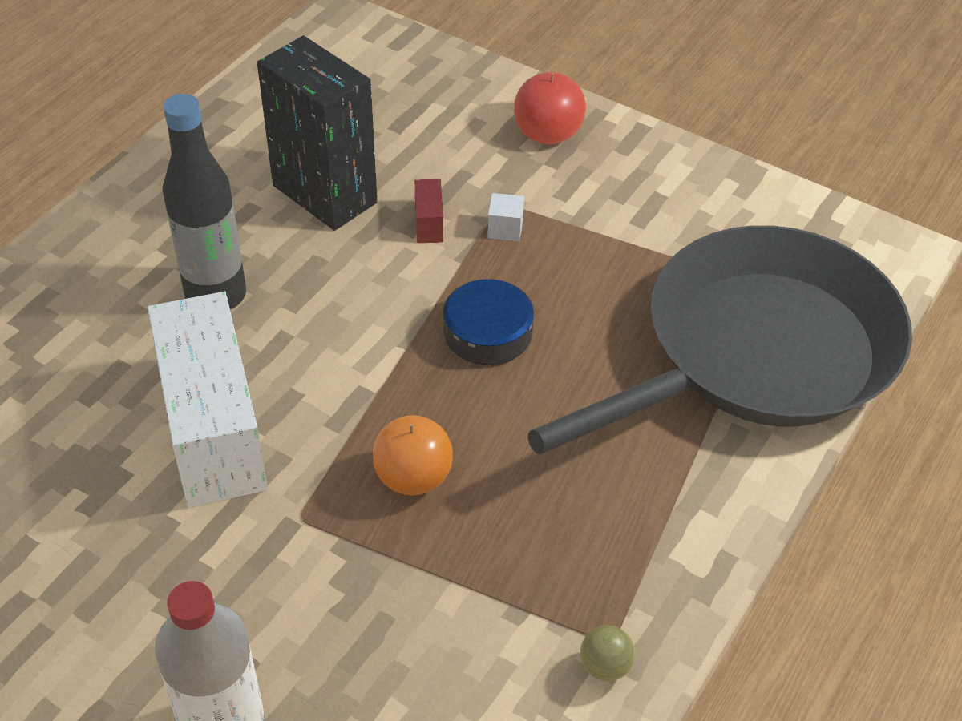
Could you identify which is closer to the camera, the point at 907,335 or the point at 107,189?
the point at 907,335

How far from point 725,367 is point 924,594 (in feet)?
3.13

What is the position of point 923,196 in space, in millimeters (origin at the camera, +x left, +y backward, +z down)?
(-838, -2667, -310)

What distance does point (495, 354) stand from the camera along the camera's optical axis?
1.30 meters

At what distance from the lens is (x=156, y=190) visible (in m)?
1.47

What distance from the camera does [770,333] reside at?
1.34 m

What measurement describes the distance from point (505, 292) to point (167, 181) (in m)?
0.33

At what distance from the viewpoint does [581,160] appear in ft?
4.96

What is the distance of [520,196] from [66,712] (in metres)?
0.66

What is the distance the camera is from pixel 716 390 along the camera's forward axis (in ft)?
4.26

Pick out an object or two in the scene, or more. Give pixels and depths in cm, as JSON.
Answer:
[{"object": "block", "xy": [429, 211], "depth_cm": 140.5}, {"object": "box", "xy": [319, 130], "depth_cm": 134.3}]

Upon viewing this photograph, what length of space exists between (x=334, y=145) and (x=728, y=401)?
0.45 metres

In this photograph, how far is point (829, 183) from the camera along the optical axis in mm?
2688

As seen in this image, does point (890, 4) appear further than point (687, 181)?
Yes

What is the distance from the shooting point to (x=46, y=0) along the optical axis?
3.03 m

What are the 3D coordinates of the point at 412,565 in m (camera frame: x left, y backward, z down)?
(0.057, -1.174, 0.171)

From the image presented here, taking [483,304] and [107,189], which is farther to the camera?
[107,189]

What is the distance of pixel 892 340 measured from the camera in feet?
4.30
